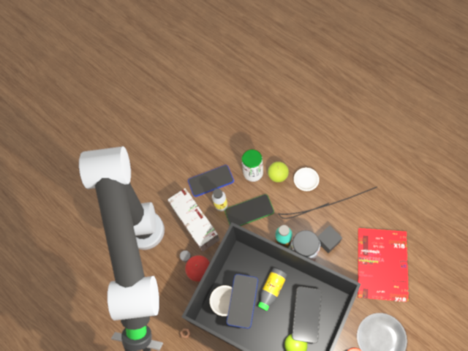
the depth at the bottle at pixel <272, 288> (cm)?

approximately 150 centimeters

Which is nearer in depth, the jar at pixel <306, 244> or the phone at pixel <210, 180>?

the jar

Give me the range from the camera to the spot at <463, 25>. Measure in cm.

approximately 187 centimeters

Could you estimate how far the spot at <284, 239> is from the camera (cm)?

approximately 149 centimeters

